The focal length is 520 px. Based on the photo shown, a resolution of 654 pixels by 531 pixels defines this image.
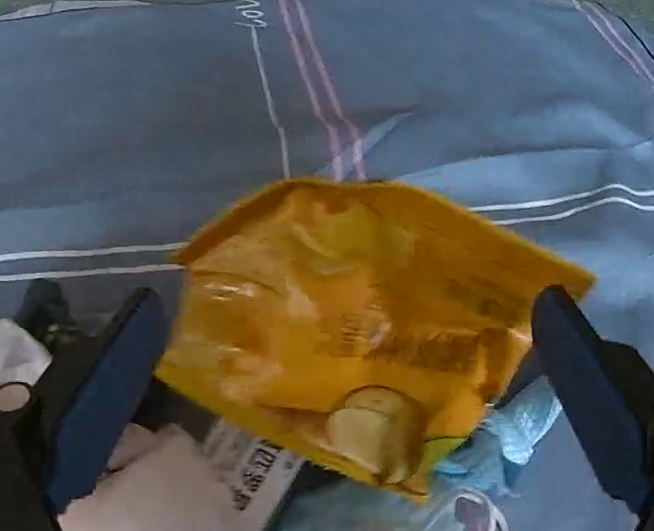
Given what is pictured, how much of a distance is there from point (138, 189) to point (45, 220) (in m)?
0.06

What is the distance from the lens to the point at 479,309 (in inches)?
5.42

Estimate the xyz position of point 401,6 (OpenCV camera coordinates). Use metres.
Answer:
(0.068, -0.237, 0.434)

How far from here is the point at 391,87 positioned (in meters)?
0.37

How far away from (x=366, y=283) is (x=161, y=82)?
0.28 m

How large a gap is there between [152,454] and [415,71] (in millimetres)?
334

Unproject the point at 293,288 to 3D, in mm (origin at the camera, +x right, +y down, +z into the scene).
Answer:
(-9, 6, 141)

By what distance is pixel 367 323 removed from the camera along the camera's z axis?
0.478 feet

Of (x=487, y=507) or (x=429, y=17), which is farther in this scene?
(x=429, y=17)

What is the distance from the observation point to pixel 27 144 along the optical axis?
11.98 inches

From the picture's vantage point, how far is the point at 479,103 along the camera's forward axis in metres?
0.37

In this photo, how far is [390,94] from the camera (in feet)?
1.19

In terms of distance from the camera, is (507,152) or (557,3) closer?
(507,152)

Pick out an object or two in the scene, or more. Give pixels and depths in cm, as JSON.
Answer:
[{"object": "crumpled yellow snack bag", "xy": [368, 329], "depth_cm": 14.6}, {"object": "blue blanket", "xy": [71, 135], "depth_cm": 31.2}]

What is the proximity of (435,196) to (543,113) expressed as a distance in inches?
11.51

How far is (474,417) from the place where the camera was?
14.0 cm

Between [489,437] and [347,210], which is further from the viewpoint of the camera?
[489,437]

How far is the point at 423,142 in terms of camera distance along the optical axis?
338mm
